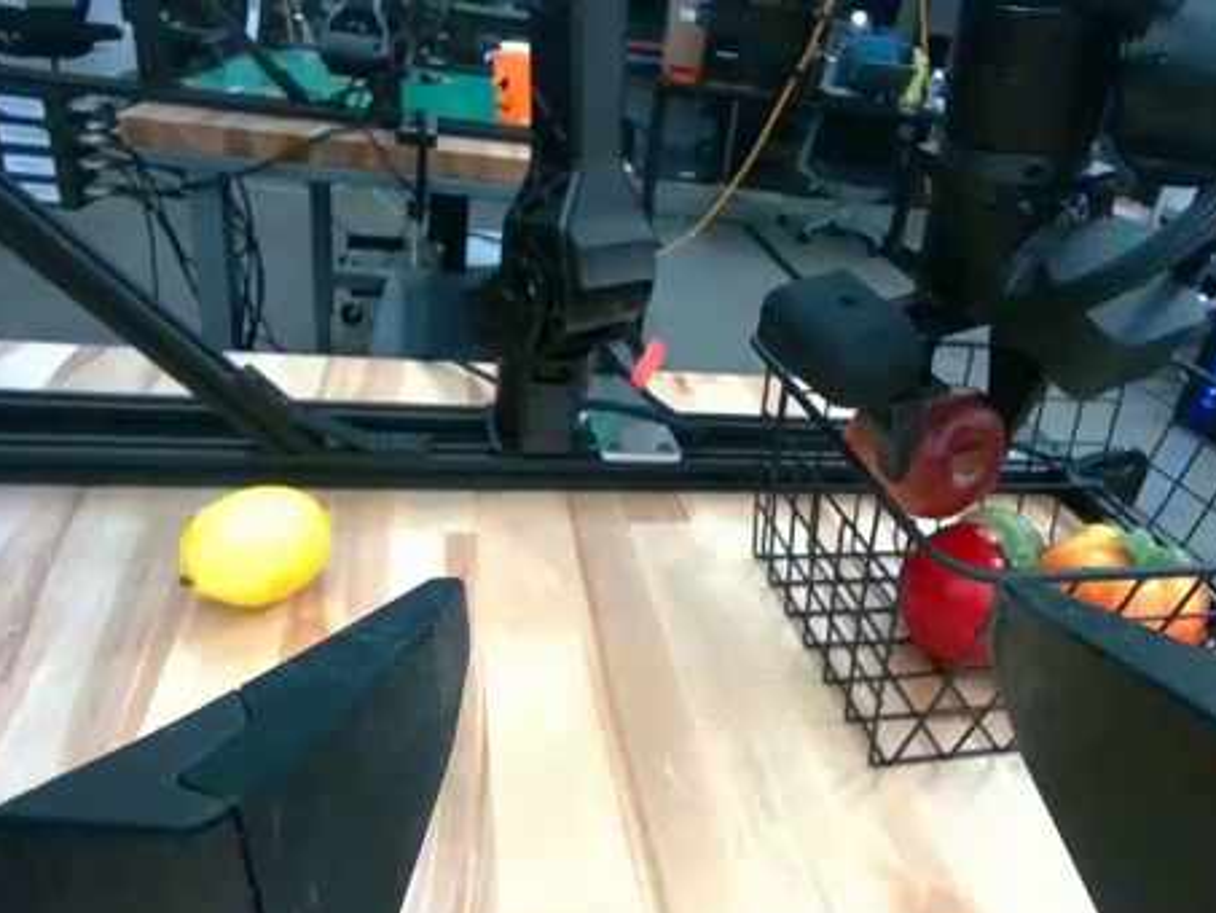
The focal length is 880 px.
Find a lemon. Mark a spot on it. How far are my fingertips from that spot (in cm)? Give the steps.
Where the fingertips would meet: pixel (756, 629), depth ≈ 10.9 cm
Lemon: pixel (259, 538), depth ≈ 38.2 cm
Forward = object depth − fingertip depth = 38.2 − 10.9 = 27.3 cm
Right of the fingertips ≈ -19.1 cm
Down from the fingertips ≈ 0.7 cm
Straight-line distance = √(forward² + right² + down²) = √(27.3² + (-19.1)² + 0.7²) = 33.3 cm
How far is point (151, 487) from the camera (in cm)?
47.1
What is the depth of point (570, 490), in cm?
53.2
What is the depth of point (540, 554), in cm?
47.2
